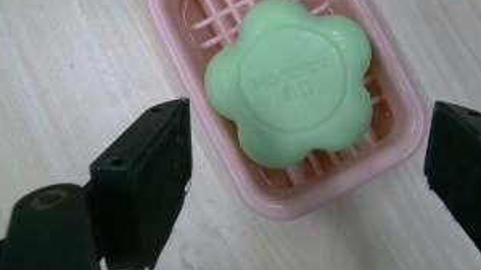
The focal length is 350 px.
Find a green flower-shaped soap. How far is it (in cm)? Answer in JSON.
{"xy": [283, 79], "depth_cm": 12.4}
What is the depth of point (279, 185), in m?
0.150
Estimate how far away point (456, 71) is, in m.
0.174
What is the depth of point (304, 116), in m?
0.123
